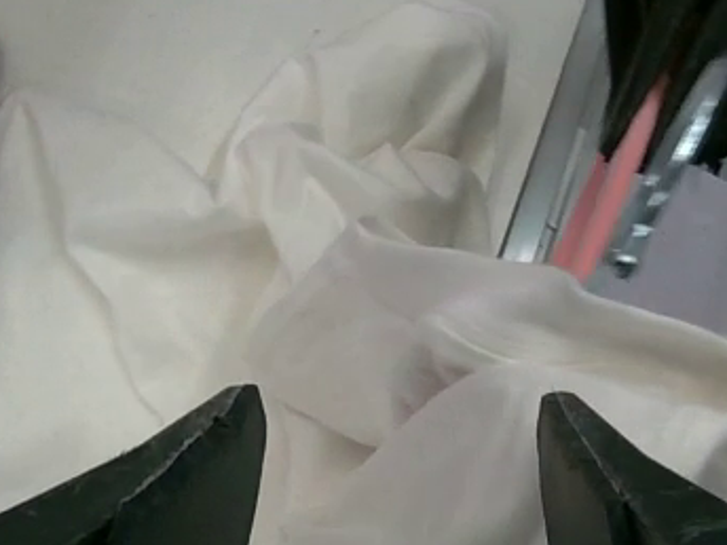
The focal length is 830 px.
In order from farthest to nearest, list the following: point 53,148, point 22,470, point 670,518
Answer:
point 53,148 → point 22,470 → point 670,518

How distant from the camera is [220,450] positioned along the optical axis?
0.124 meters

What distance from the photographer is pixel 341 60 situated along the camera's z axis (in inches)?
20.35

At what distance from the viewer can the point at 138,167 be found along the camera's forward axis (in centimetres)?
48.8

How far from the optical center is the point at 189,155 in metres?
0.498

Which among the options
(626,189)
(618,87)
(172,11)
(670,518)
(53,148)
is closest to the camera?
(670,518)

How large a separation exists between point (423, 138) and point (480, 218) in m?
0.061

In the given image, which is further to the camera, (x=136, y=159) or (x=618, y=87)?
(x=136, y=159)

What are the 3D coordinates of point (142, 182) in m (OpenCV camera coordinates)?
(-0.125, -0.051, 0.486)

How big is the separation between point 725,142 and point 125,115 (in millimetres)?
389

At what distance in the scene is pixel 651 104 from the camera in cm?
24.0

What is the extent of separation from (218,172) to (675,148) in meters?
0.306

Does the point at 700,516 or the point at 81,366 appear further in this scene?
the point at 81,366

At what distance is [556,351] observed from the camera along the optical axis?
180 mm

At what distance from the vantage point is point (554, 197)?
0.524 m

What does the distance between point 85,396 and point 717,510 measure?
1.344 ft

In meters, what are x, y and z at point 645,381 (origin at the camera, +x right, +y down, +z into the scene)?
(0.061, 0.023, 0.173)

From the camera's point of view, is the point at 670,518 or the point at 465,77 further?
the point at 465,77

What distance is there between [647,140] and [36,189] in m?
0.355

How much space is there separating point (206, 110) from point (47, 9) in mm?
109

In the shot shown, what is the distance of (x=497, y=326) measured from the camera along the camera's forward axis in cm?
18.7

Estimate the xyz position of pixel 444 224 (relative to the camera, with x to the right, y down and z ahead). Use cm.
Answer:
(5.0, -2.8, 50.1)

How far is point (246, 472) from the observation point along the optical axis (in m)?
0.141
